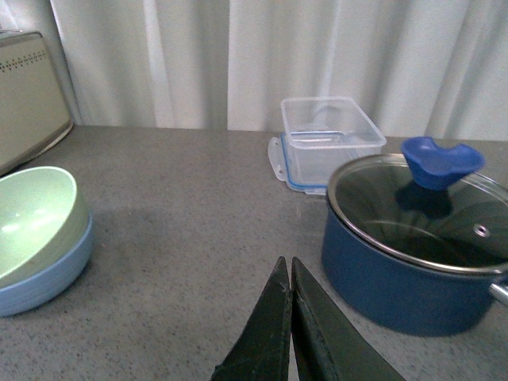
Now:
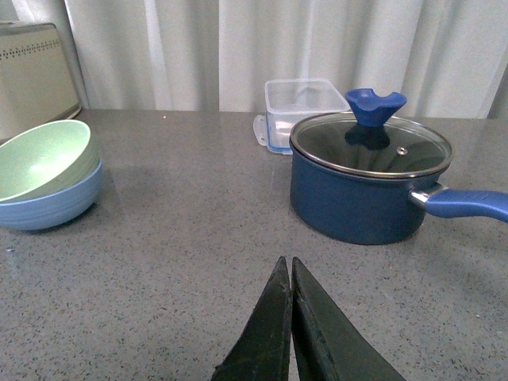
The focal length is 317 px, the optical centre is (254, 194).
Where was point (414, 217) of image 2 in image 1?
[487, 307]
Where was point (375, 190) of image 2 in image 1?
[447, 286]
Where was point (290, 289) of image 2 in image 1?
on the gripper
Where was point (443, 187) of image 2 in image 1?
out of view
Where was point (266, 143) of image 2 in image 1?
[285, 177]
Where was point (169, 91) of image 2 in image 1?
[171, 107]
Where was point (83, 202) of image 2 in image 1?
[69, 276]
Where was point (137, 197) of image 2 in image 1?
[136, 256]
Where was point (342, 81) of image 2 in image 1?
[366, 97]
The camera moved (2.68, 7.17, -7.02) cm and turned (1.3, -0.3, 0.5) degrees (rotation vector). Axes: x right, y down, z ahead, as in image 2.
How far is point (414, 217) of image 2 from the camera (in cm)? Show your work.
In image 1: (487, 307)
Lens distortion: small
With the camera's turn undone = (487, 307) rotated by (-1.3, 0.3, -0.5) degrees = (493, 314)
Shift in y = 314 − 217 = 97 px
Pixels from centre = 314 − 194 = 120 px
Depth = (focal length × move down − pixels from centre × move ahead) / shift = (317 × 7.17 − 120 × (-7.02)) / 97 = (2272.89 − (-842.4)) / 97 = 3115.29 / 97 = 32.1 cm
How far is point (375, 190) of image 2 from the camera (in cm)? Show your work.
In image 1: (447, 286)
Lens distortion: small
With the camera's turn undone = (447, 286) rotated by (-1.3, 0.3, -0.5) degrees = (451, 292)
Shift in y = 292 − 190 = 102 px
Pixels from centre = 292 − 194 = 98 px
Depth = (focal length × move down − pixels from centre × move ahead) / shift = (317 × 7.17 − 98 × (-7.02)) / 102 = (2272.89 − (-687.96)) / 102 = 2960.85 / 102 = 29.0 cm
